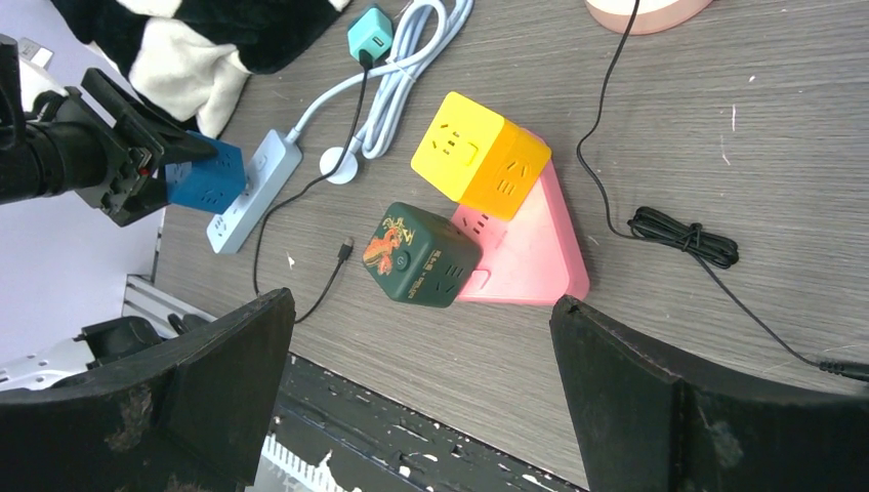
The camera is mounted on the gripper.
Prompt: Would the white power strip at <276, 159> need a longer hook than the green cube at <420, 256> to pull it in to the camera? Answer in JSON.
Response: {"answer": "yes"}

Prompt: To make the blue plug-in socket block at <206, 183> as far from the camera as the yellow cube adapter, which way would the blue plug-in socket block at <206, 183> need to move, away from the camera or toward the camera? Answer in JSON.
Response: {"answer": "toward the camera"}

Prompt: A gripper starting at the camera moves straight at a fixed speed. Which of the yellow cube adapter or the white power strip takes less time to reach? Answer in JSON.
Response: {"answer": "the yellow cube adapter"}

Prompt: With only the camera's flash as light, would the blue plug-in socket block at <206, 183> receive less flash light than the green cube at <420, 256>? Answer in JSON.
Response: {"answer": "yes"}

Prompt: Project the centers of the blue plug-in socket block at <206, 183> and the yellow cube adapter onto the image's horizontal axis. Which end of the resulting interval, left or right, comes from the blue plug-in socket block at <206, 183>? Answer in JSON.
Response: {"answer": "left"}

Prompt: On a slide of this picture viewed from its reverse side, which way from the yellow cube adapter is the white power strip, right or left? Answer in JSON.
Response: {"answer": "right"}

